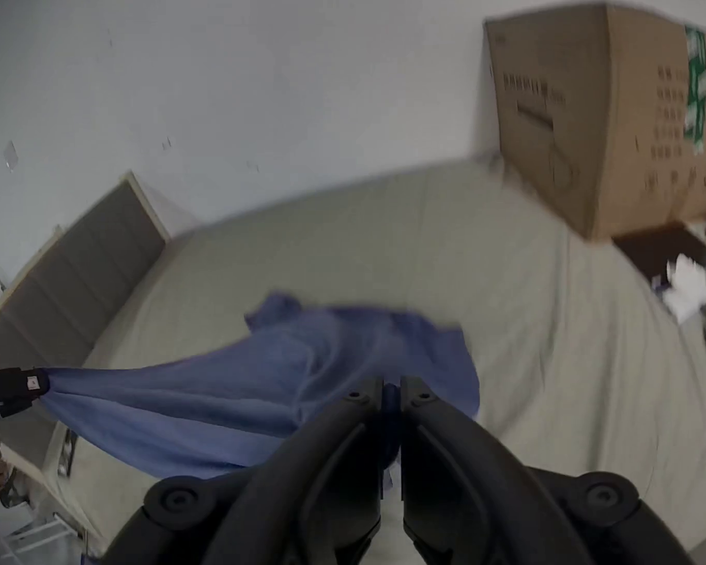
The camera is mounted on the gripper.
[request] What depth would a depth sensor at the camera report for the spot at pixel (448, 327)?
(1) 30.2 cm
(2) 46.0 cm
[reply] 2
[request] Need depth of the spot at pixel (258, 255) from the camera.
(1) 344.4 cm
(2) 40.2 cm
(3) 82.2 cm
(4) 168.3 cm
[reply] 3
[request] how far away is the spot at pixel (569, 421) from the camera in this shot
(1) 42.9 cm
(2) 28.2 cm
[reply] 2
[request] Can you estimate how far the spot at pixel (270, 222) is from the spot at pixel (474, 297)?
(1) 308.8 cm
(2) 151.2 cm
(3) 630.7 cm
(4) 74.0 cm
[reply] 4
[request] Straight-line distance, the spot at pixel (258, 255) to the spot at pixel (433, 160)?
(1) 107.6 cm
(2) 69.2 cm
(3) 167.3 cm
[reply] 2
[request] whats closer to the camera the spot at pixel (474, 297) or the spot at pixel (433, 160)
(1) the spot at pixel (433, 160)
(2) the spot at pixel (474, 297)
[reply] 2
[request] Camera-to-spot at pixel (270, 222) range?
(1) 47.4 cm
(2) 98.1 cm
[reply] 2
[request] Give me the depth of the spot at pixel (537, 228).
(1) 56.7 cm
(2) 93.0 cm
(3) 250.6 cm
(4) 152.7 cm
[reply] 1
